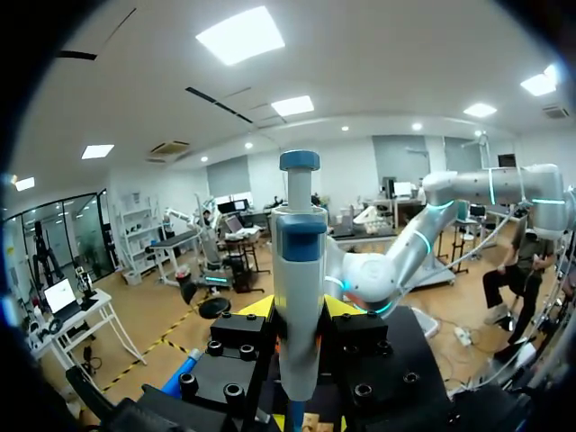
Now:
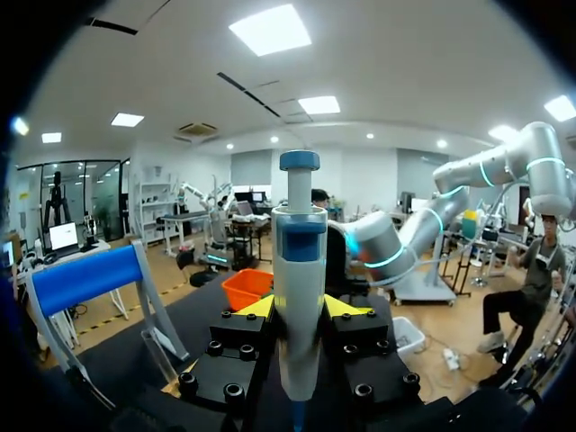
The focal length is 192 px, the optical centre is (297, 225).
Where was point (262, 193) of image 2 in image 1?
[244, 200]
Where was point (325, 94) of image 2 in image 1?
[298, 95]
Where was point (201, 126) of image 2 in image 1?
[173, 144]
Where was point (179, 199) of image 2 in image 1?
[164, 225]
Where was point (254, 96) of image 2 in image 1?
[225, 106]
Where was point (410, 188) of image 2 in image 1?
[391, 173]
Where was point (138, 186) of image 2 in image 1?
[119, 217]
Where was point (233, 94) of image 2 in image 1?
[204, 108]
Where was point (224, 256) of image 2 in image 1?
[223, 275]
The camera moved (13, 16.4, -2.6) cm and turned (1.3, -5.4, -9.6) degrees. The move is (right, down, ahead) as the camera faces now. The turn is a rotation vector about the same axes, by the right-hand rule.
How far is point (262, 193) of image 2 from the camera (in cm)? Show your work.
Same point in image 1: (244, 200)
Lens distortion: small
Without the rotation = (244, 200) rotated by (-1.3, 5.4, 9.6) degrees = (267, 198)
Disparity in x = 267 − 262 = 5 px, too small to triangulate
Depth by eye ≈ 574.0 cm
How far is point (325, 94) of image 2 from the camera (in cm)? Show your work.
Same point in image 1: (298, 95)
Lens distortion: too large to triangulate
Depth by eye ≈ 234.7 cm
